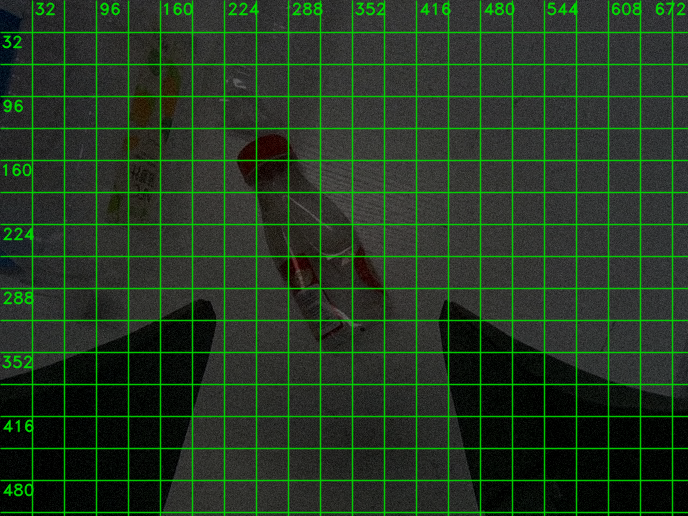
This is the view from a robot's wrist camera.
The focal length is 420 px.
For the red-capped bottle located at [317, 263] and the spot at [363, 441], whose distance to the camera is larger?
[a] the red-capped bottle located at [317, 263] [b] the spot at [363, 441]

b

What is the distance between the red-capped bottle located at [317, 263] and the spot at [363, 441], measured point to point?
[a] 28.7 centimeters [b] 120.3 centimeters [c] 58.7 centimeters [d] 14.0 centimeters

d

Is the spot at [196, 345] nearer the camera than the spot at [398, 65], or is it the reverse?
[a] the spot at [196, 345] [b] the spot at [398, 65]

a

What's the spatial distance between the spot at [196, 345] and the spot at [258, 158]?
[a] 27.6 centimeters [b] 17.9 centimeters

b

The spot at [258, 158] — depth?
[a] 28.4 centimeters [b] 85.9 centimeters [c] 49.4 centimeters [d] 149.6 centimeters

a

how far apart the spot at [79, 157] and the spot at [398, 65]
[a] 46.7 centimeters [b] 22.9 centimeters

b

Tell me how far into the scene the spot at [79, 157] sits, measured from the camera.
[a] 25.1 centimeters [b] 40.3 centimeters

a

